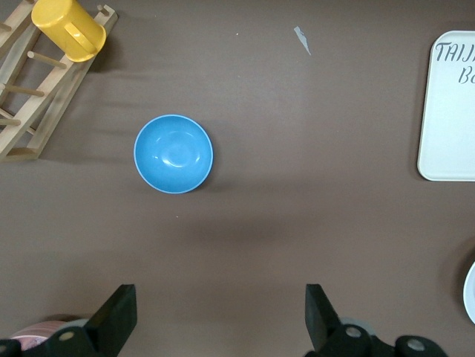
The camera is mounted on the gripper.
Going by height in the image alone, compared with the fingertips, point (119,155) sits higher.
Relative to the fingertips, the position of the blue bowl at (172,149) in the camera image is higher.
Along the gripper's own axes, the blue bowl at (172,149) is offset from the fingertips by 11.4 centimeters to the left, 9.0 centimeters up and 37.1 centimeters forward.
